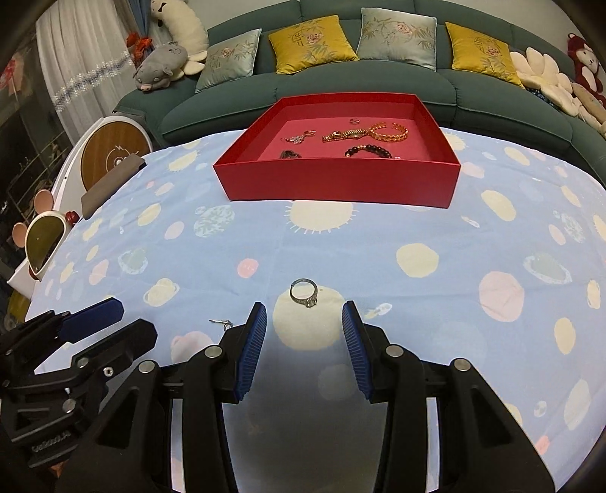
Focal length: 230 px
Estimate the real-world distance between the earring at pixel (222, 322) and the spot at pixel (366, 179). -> roughly 16.8 centimetres
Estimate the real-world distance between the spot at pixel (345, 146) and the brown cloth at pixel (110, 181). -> roughly 55.2 centimetres
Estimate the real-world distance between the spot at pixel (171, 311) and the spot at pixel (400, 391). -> roughly 18.8 centimetres
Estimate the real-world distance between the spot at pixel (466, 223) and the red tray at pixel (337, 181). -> roughly 12.8 centimetres
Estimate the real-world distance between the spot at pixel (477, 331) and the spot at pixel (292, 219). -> roughly 18.3 centimetres
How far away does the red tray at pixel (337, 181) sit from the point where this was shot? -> roughly 20.4 centimetres
